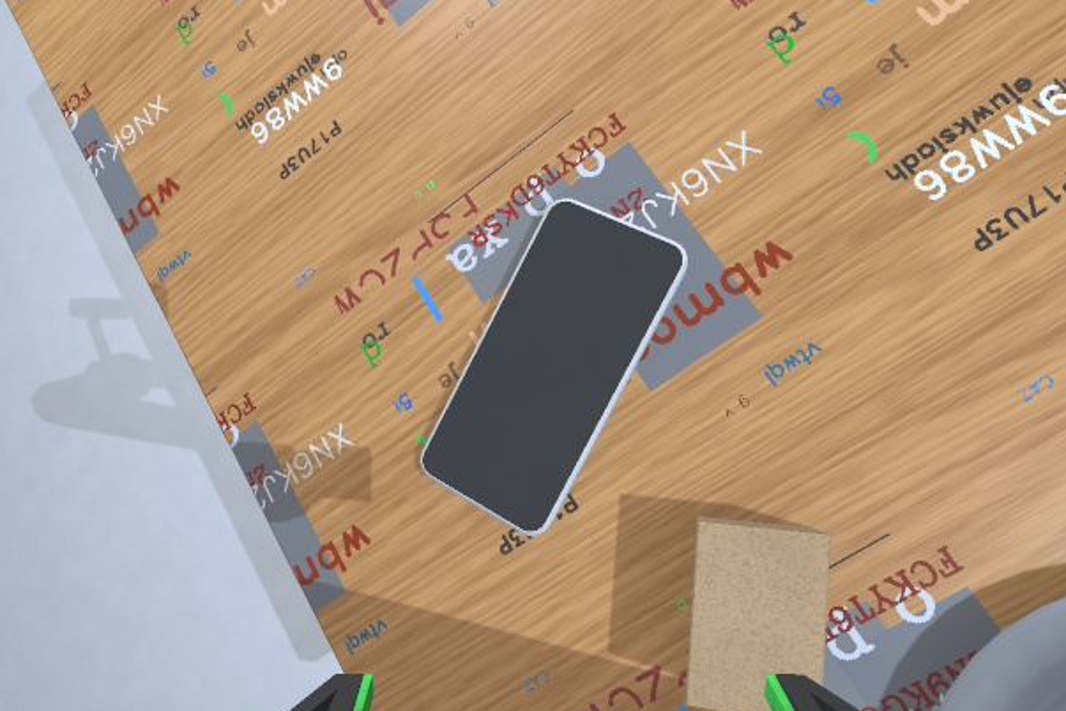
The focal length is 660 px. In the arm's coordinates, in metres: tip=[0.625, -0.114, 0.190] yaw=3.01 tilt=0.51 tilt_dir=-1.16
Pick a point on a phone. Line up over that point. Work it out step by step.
Phone: pixel (552, 363)
Spot straight below the gripper: (648, 559)
Offset right in the image: about -0.041 m
Offset up in the image: about 0.088 m
Image right, in the arm's axes = (cos(yaw), sin(yaw)) = (cos(3.01), sin(3.01)) = (-0.991, 0.131)
Image up, in the arm's axes = (-sin(yaw), cos(yaw)) = (-0.131, -0.991)
Move = offset right * image right + offset up * image up = -0.041 * (-0.991, 0.131) + 0.088 * (-0.131, -0.991) = (0.029, -0.093) m
New position = tip + move = (0.625, -0.114) + (0.029, -0.093) = (0.654, -0.207) m
Distance to move = sqrt(0.029^2 + (-0.093)^2) = 0.097 m
Already lined up (within 0.02 m)? 0.097 >= 0.02, so no
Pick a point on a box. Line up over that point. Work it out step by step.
Box: pixel (755, 612)
Spot straight below the gripper: (648, 559)
Offset right in the image: about 0.041 m
Offset up in the image: about -0.014 m
Image right, in the arm's axes = (cos(yaw), sin(yaw)) = (cos(3.01), sin(3.01)) = (-0.991, 0.131)
Image up, in the arm's axes = (-sin(yaw), cos(yaw)) = (-0.131, -0.991)
Move = offset right * image right + offset up * image up = 0.041 * (-0.991, 0.131) + (-0.014) * (-0.131, -0.991) = (-0.039, 0.019) m
New position = tip + move = (0.625, -0.114) + (-0.039, 0.019) = (0.586, -0.095) m
Distance to move = sqrt((-0.039)^2 + 0.019^2) = 0.043 m
Already lined up (within 0.02 m)? 0.043 >= 0.02, so no
